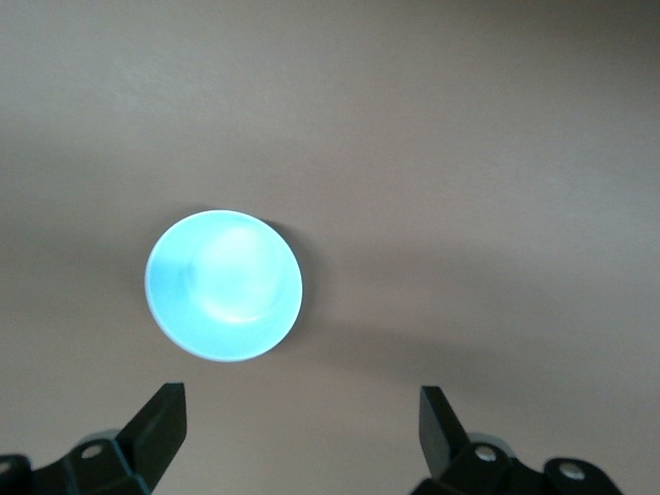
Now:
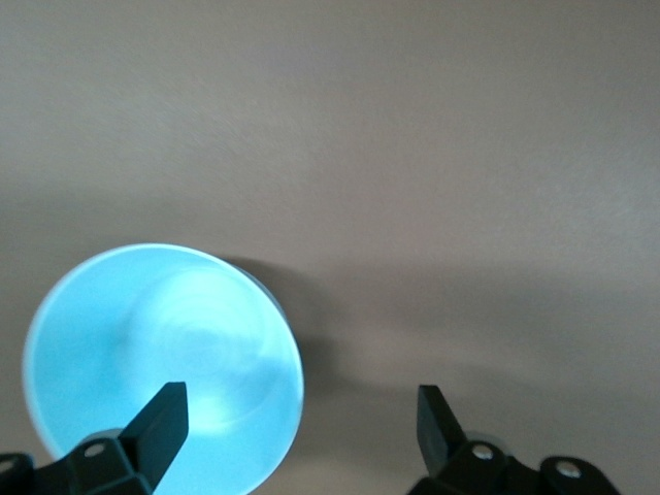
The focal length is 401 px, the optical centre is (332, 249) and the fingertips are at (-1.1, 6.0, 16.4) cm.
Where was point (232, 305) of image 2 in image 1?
[260, 249]
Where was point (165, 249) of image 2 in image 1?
[226, 212]
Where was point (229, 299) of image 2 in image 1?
[258, 245]
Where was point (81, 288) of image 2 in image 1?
[171, 237]
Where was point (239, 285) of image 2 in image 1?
[264, 236]
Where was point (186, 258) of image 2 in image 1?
[234, 217]
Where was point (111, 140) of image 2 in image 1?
[186, 142]
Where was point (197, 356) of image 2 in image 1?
[234, 278]
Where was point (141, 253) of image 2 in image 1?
[208, 215]
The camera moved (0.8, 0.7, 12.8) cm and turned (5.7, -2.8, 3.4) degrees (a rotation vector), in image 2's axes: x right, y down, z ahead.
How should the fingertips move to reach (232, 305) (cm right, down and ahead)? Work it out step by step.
Same point in image 1: (260, 249)
Lens distortion: small
With the camera's turn undone = (260, 249) rotated by (-5.7, 2.8, -3.4) degrees = (281, 293)
Shift in x = 281 - 232 = 49 px
Pixels from centre = 281 - 332 = -51 px
Depth = (focal length · move right - pixels from centre · move ahead) / shift = (401 · 0.8 - (-51) · 12.8) / 49 = (320.8 - (-652.8)) / 49 = 973.6 / 49 = 19.9 cm
Right of the camera = (x - centre x) · depth / focal length = (232 - 332) · 19.9 / 401 = -5.0 cm
Down from the camera = (y - centre y) · depth / focal length = (305 - 249) · 19.9 / 401 = 2.8 cm
From the fingertips = (right, down, depth) - fingertips = (-5.0, 2.8, 19.9) - (-1.1, 6.0, 16.4) = (-3.9, -3.2, 3.5) cm
Between the fingers? no
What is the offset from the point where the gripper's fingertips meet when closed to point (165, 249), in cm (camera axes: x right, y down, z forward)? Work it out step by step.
Same point in image 1: (226, 212)
Lens distortion: small
With the camera's turn undone = (226, 212) rotated by (-5.7, 2.8, -3.4) degrees = (246, 258)
Shift in x = 246 - 165 = 81 px
Pixels from centre = 246 - 332 = -86 px
Depth = (focal length · move right - pixels from centre · move ahead) / shift = (401 · 0.8 - (-86) · 12.8) / 81 = (320.8 - (-1100.8)) / 81 = 1421.6 / 81 = 17.6 cm
Right of the camera = (x - centre x) · depth / focal length = (165 - 332) · 17.6 / 401 = -7.3 cm
Down from the camera = (y - centre y) · depth / focal length = (249 - 249) · 17.6 / 401 = 0.0 cm
From the fingertips = (right, down, depth) - fingertips = (-7.3, 0.0, 17.6) - (-1.1, 6.0, 16.4) = (-6.2, -6.0, 1.2) cm
Between the fingers? no
